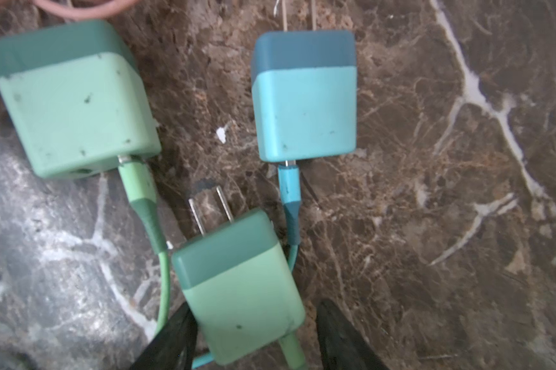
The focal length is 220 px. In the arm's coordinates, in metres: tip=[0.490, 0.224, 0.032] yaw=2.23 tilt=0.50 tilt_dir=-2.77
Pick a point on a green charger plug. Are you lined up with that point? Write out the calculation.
Green charger plug: at (236, 281)
Spot straight below the gripper: (254, 311)
Offset right in the picture ≈ -0.009 m
Offset up in the picture ≈ 0.017 m
Picture right, in the arm's axes = (cos(yaw), sin(yaw)) = (cos(2.23), sin(2.23)) = (-0.612, 0.790)
Picture up, in the arm's axes = (-sin(yaw), cos(yaw)) = (-0.790, -0.612)
Move = offset right × picture right + offset up × picture up = -0.009 × (-0.612, 0.790) + 0.017 × (-0.790, -0.612) = (-0.008, -0.018) m
New position = tip + move = (0.490, 0.224) + (-0.008, -0.018) = (0.482, 0.206) m
Length of the move = √((-0.008)² + (-0.018)²) = 0.01970 m
Lined up (within 0.02 m)? 0.01970 < 0.02, so yes
